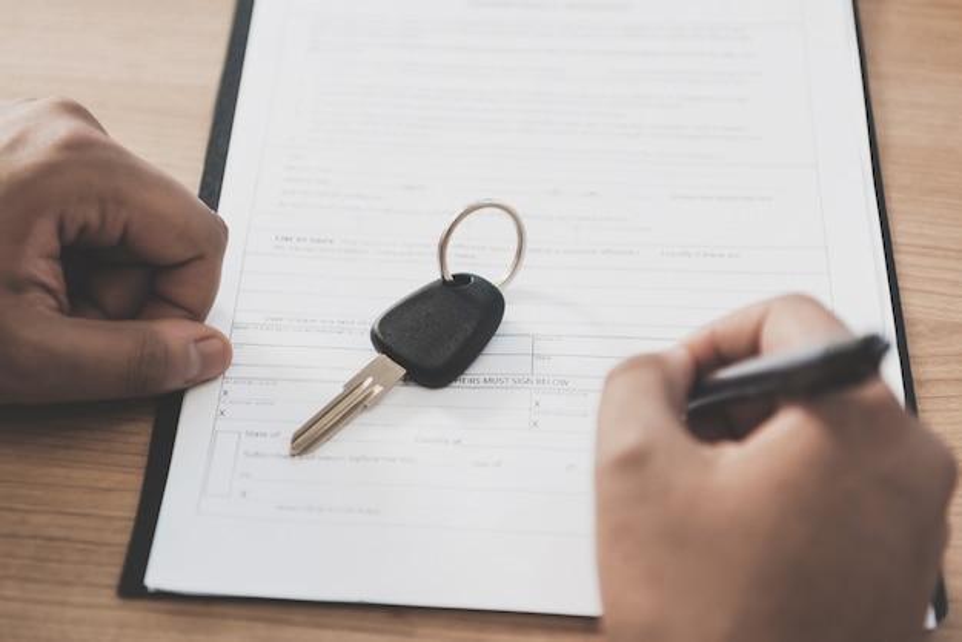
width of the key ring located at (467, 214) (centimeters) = 3
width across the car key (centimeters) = 3
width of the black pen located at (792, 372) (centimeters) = 1
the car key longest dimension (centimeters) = 10
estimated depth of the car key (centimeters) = 46
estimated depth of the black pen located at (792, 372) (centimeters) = 35
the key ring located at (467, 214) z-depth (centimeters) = 47
